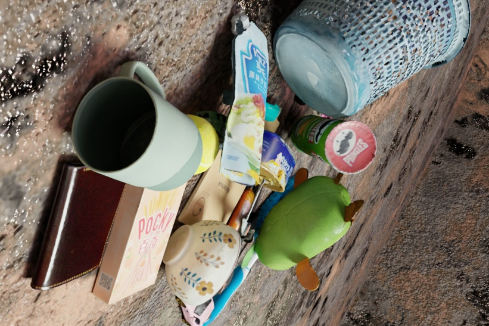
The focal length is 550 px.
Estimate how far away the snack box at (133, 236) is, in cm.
61.7
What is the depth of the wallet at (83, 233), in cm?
52.4
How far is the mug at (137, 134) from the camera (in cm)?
50.0
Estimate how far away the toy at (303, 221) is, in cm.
84.9
